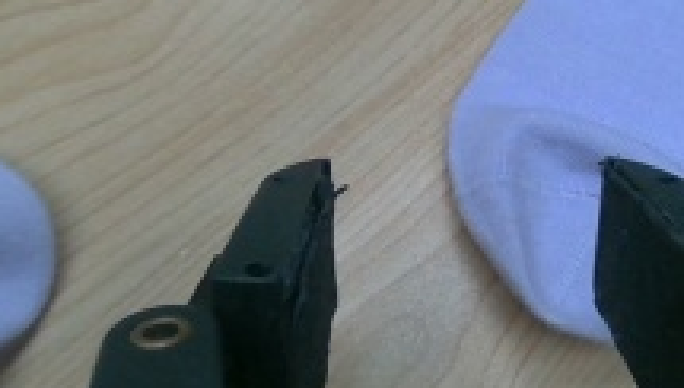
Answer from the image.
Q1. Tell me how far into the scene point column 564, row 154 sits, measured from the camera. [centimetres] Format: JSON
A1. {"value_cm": 14.6}

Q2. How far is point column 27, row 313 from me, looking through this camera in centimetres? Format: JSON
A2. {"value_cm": 13.9}

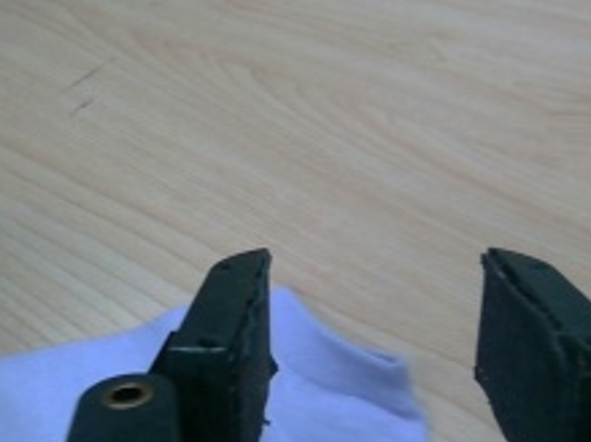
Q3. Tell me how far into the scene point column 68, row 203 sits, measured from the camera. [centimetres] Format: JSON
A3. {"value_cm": 26.4}

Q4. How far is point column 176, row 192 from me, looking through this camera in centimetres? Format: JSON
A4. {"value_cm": 25.8}

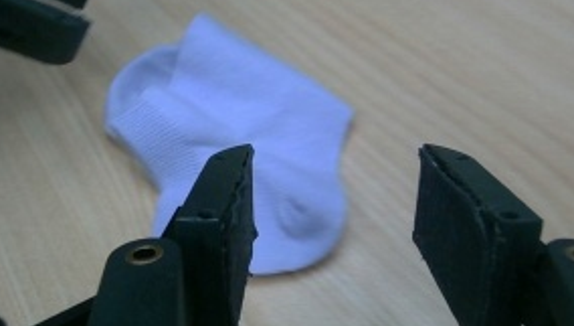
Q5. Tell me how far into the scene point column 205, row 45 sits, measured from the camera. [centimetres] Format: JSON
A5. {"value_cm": 19.2}

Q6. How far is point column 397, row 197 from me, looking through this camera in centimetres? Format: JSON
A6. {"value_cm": 17.2}

